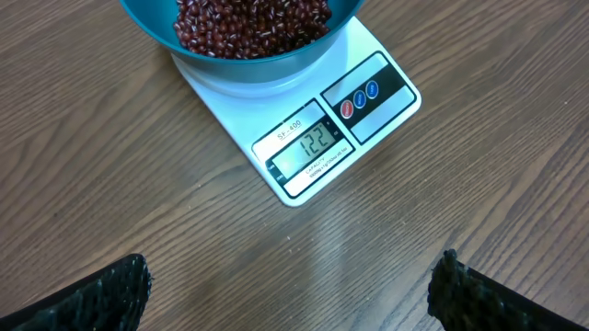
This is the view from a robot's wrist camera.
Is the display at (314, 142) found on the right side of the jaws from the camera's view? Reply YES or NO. YES
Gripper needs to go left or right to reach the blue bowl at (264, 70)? left
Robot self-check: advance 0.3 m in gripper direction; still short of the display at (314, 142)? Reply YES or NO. NO
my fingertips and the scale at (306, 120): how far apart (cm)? 16.8 cm
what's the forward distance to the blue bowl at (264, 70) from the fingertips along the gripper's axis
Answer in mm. 123 mm
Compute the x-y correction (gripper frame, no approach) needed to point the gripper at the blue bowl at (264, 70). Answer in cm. 1.9 cm to the left; 4.4 cm up
